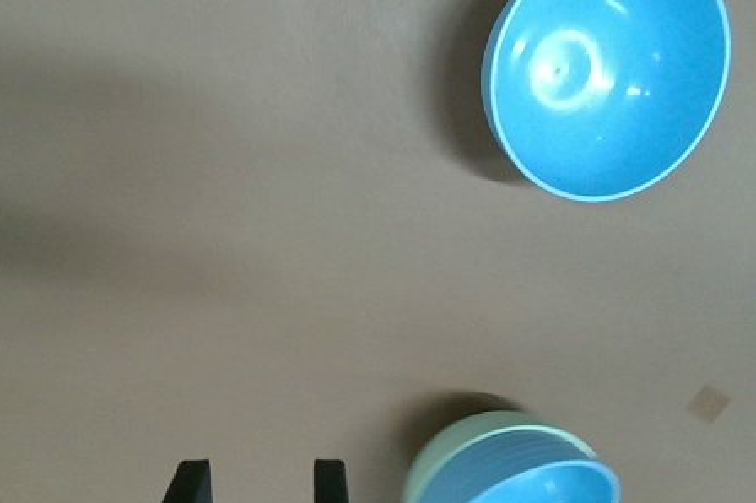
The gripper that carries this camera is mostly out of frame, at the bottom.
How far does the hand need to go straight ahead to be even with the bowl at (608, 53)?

21.9 cm

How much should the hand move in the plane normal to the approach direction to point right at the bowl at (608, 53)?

18.2 cm right, then 15.5 cm up

